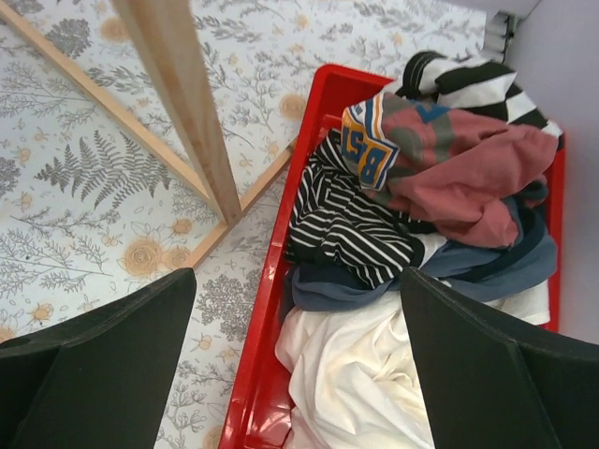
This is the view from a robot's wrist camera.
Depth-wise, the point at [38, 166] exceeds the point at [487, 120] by 15.9 centimeters.
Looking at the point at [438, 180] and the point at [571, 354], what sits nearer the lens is the point at [571, 354].
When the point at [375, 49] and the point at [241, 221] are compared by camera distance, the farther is the point at [375, 49].
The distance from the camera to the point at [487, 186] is 29.6 centimeters.
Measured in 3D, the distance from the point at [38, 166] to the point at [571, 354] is 52.5 centimeters.
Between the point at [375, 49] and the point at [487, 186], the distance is 31.3 centimeters.
